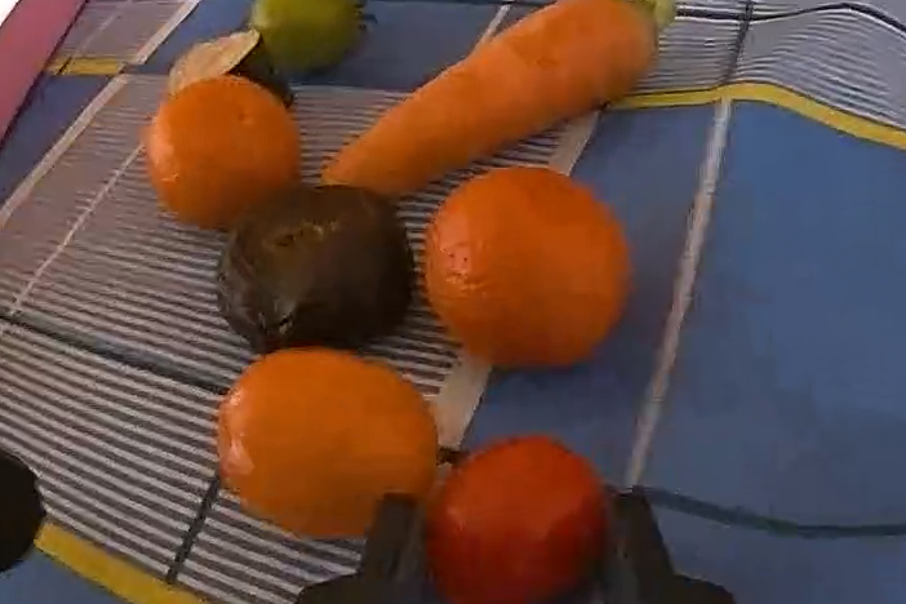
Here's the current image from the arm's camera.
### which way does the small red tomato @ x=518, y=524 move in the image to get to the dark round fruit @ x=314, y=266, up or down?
Up

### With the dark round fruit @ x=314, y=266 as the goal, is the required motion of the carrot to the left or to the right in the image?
Left

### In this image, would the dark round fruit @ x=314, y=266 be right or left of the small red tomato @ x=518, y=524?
Left

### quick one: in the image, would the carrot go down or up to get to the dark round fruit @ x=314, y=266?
Down

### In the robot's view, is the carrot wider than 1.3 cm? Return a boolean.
True

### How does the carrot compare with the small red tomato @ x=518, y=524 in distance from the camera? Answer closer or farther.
Farther

